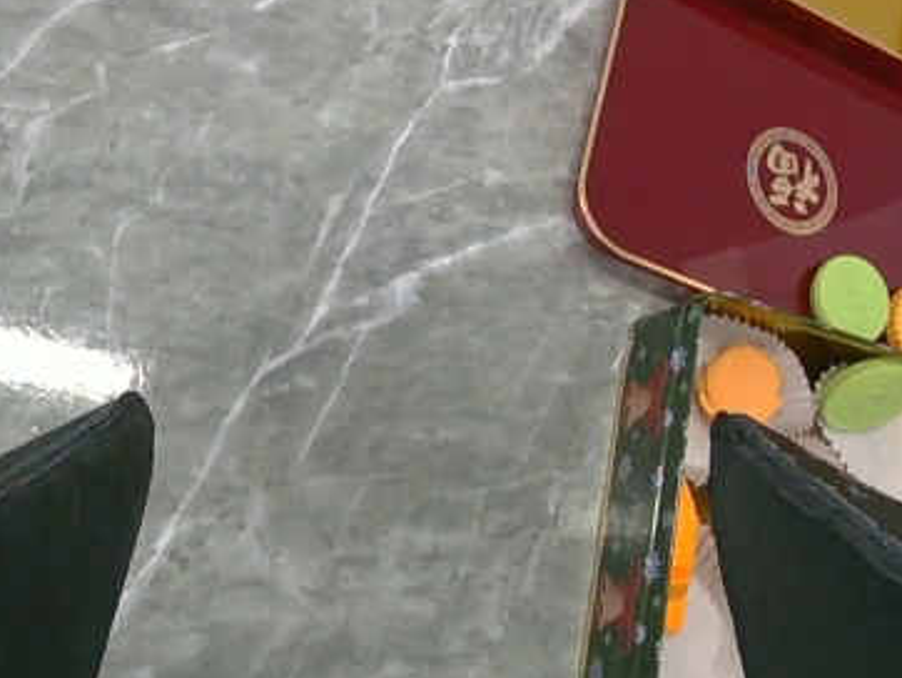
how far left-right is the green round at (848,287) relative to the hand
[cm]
Right 18.8 cm.
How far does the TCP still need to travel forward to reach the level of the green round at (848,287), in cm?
23.0 cm.
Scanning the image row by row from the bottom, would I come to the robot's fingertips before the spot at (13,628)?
No.
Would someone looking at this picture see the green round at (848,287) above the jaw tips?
Yes.
